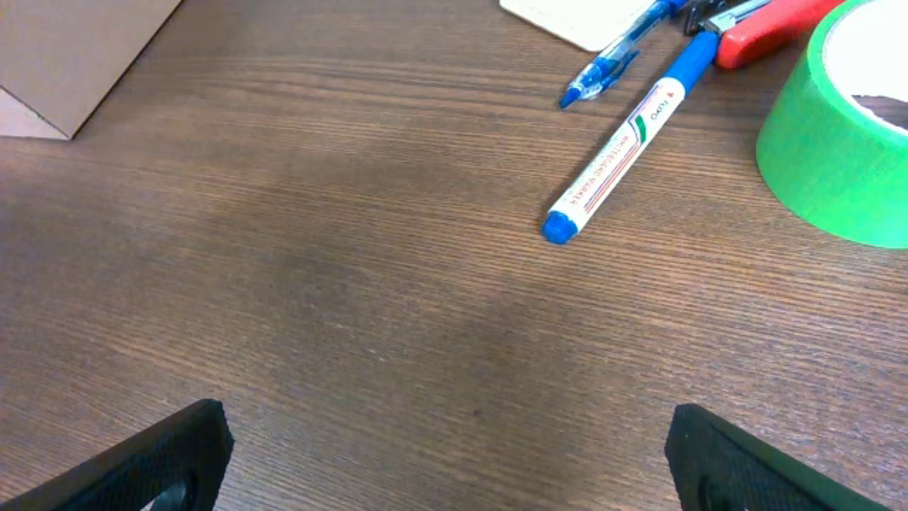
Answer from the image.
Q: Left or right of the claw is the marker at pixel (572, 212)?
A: right
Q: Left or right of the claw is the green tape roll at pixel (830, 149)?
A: right
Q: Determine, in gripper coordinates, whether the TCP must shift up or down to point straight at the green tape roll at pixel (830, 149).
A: up
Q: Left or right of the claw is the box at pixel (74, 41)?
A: left
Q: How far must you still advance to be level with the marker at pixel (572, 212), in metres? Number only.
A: 0.114
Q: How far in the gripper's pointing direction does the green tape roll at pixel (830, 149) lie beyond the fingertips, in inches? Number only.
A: 3.7
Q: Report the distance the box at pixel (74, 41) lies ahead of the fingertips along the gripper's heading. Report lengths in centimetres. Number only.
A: 26.2
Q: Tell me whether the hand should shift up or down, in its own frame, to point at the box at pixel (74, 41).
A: up
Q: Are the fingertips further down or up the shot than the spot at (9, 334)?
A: down
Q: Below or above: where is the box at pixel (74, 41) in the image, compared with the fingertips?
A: above
